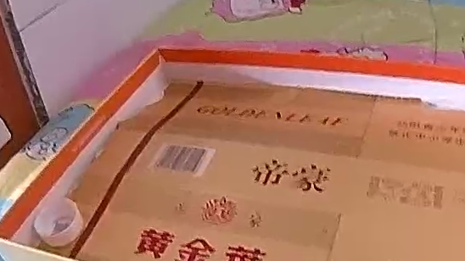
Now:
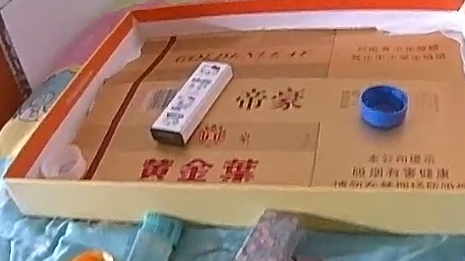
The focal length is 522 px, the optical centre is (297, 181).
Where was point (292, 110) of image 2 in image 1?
[312, 193]
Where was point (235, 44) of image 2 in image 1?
[265, 100]
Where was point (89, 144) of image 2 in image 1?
[89, 200]
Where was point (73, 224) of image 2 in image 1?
out of view
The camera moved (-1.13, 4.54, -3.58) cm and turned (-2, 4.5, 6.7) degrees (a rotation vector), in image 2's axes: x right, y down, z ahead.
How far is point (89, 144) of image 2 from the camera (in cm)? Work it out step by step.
Same point in image 1: (89, 200)
Lens distortion: too large to triangulate
Depth: about 35.1 cm
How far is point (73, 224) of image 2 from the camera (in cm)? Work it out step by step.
Same point in image 1: out of view, so can't triangulate
Depth: about 29.6 cm
